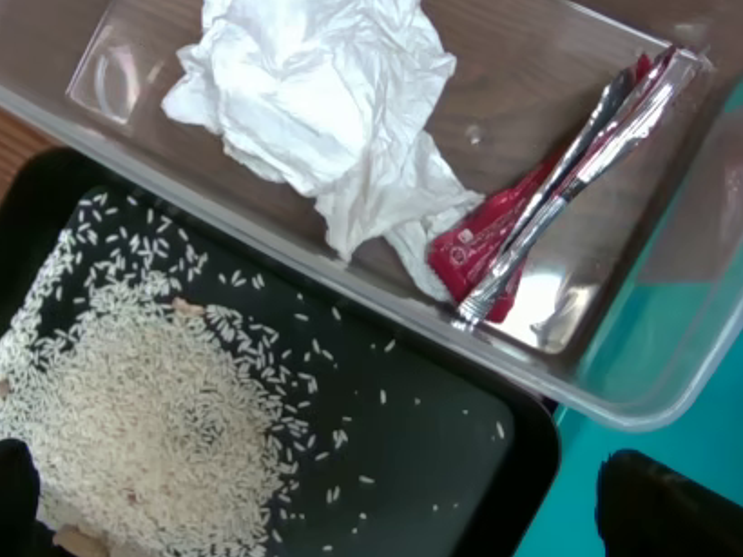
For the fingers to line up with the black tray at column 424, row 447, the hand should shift 0.05 m right.
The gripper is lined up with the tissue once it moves 0.00 m right and 0.04 m up.
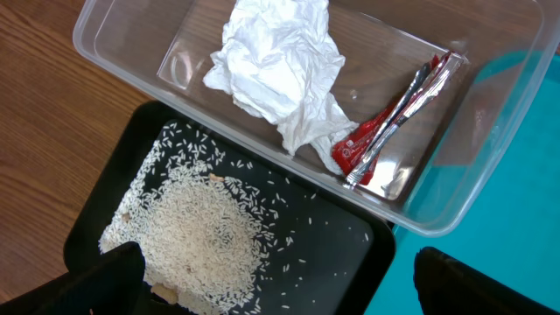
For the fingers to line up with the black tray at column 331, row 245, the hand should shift 0.05 m right.
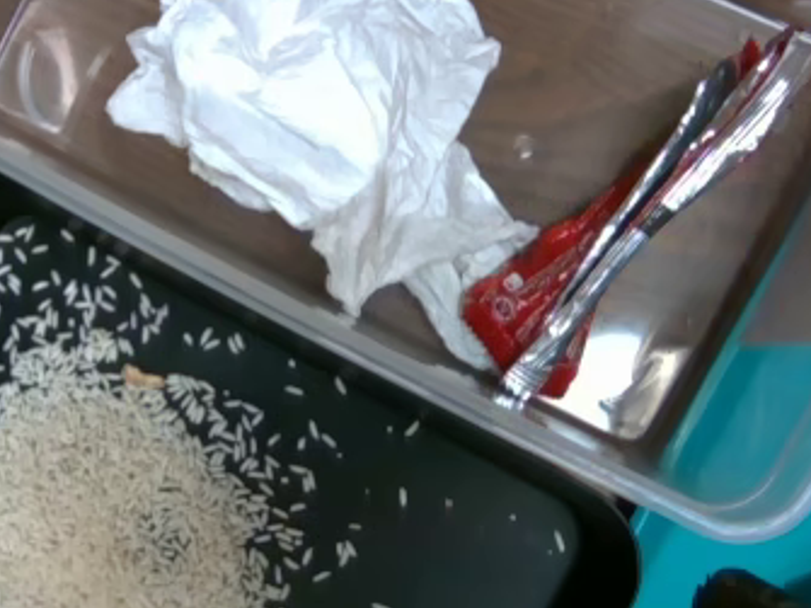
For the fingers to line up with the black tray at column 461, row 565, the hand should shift 0.05 m right.
